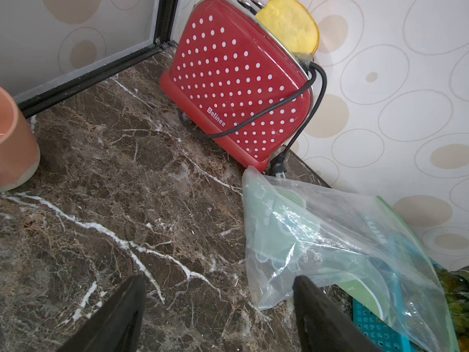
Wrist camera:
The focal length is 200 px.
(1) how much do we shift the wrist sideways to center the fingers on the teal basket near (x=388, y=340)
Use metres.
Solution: Best guess: 0.269 metres to the right.
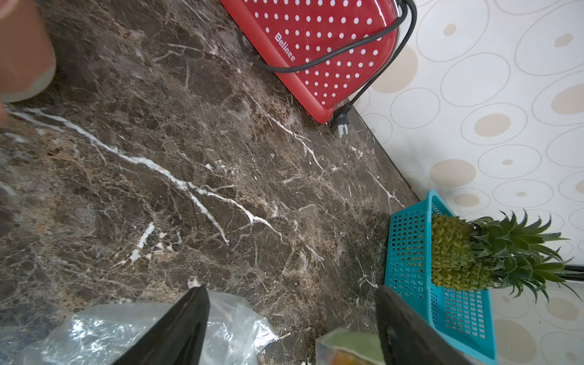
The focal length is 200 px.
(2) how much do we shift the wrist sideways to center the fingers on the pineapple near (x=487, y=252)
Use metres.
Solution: Best guess: 0.353 metres to the right.
